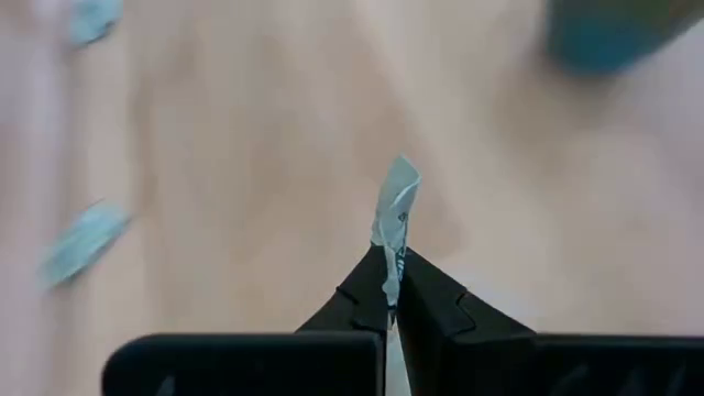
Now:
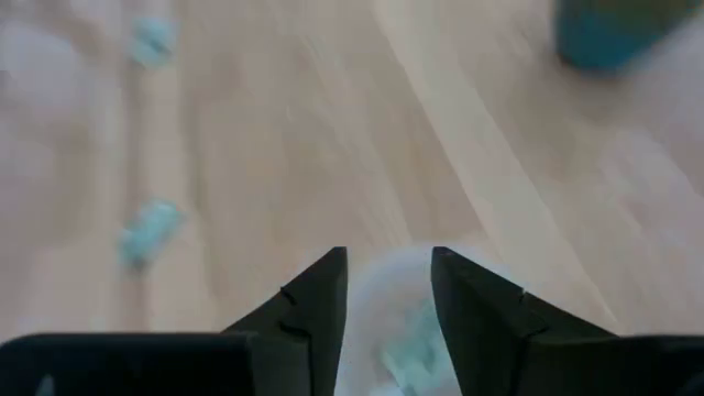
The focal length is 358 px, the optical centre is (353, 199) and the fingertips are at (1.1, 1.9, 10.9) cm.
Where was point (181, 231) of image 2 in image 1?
[122, 239]
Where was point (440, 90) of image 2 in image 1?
[424, 90]
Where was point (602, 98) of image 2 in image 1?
[594, 103]
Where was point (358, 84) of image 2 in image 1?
[333, 80]
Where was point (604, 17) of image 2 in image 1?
[602, 18]
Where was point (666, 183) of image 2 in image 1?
[661, 194]
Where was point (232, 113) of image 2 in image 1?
[188, 106]
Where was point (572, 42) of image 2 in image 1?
[564, 43]
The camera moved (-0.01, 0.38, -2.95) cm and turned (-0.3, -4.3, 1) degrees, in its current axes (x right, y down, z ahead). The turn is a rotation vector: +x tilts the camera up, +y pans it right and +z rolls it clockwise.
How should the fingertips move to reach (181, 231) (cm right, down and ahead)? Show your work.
In image 1: (122, 239)
Lens distortion: small
Without the rotation = (122, 239) rotated by (0.3, 4.3, -1) degrees = (159, 239)
Disparity in x = 159 − 181 = -22 px
Pixels from centre = 159 − 353 = -194 px
Depth = (focal length × move right − pixels from centre × move ahead) / disparity = (358 × (-0.01) − (-194) × (-2.95)) / (-22) = (-3.58 − 572.3) / (-22) = -575.88 / (-22) = 26.2 cm
Right of the camera = (x − centre x) × depth / focal length = (181 − 353) × 26.2 / 358 = -12.6 cm
Down from the camera = (y − centre y) × depth / focal length = (231 − 199) × 26.2 / 358 = 2.3 cm
Offset = (right, down, depth) − fingertips = (-12.6, 2.3, 26.2) − (1.1, 1.9, 10.9) = (-13.7, 0.4, 15.3) cm
Between the fingers? no
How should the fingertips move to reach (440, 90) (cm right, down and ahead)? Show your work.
In image 1: (424, 90)
Lens distortion: small, but there's too little parallax to triangulate reliably
Estimated depth ≈ 29.0 cm
Right of the camera = (x − centre x) × depth / focal length = (440 − 353) × 29.0 / 358 = 7.0 cm
Down from the camera = (y − centre y) × depth / focal length = (90 − 199) × 29.0 / 358 = -8.8 cm
Offset = (right, down, depth) − fingertips = (7.0, -8.8, 29.0) − (1.1, 1.9, 10.9) = (5.9, -10.7, 18.1) cm
Between the fingers? no
